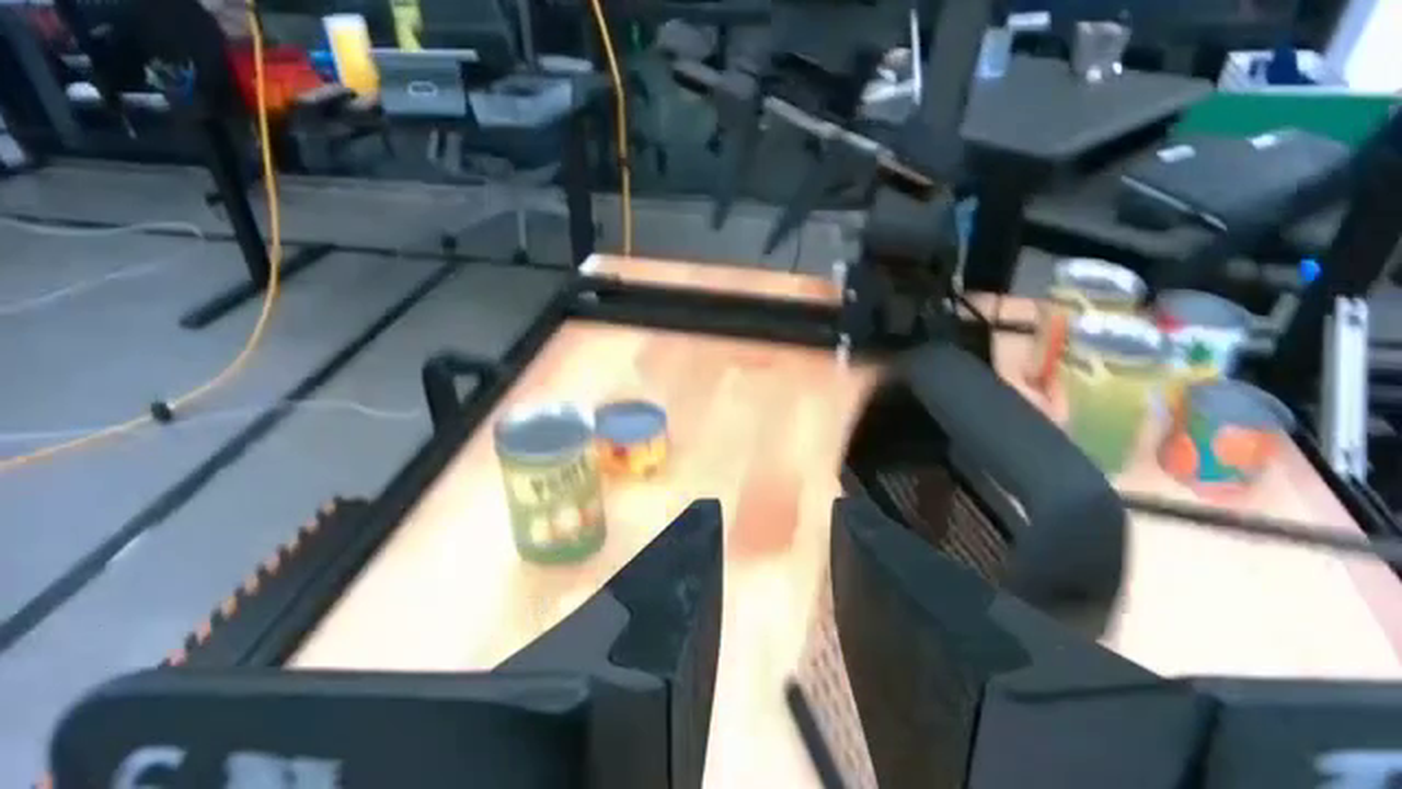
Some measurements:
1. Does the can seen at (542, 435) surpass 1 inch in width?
yep
